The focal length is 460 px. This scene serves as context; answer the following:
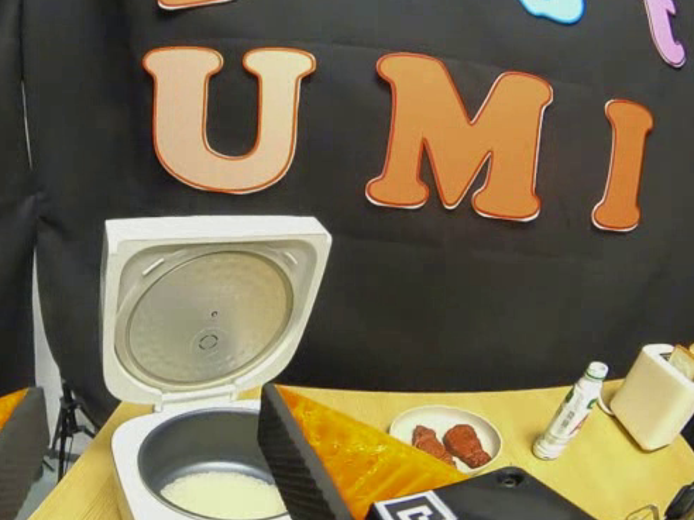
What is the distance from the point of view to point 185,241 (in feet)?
1.200

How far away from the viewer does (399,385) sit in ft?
3.150

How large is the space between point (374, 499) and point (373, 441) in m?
0.029

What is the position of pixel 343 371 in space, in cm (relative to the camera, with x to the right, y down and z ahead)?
(0.6, 26.3, 93.9)

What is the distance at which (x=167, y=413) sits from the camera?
1.519 ft

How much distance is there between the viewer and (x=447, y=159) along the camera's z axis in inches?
32.09

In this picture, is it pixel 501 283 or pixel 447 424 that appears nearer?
pixel 447 424

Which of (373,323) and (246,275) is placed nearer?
(246,275)

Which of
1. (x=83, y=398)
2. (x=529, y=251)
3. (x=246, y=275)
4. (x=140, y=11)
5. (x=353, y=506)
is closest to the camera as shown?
(x=353, y=506)

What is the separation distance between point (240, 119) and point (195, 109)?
0.091 metres

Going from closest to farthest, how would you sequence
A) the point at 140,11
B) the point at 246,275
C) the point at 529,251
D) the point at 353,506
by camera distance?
the point at 353,506 < the point at 246,275 < the point at 140,11 < the point at 529,251

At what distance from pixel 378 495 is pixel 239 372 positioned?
1.437 ft

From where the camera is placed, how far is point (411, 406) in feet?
2.689

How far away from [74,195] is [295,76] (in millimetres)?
539

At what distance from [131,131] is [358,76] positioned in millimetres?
468

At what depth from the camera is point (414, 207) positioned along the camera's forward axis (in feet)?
2.763

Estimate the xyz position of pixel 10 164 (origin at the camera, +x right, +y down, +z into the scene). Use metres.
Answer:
(-0.656, -0.215, 0.692)

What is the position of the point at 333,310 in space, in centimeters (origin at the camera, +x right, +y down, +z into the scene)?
(-2.3, 11.2, 89.5)

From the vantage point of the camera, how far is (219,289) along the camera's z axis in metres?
0.425

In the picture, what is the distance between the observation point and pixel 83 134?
76.6 centimetres

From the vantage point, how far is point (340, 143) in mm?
796

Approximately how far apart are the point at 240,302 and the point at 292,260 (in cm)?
7.2
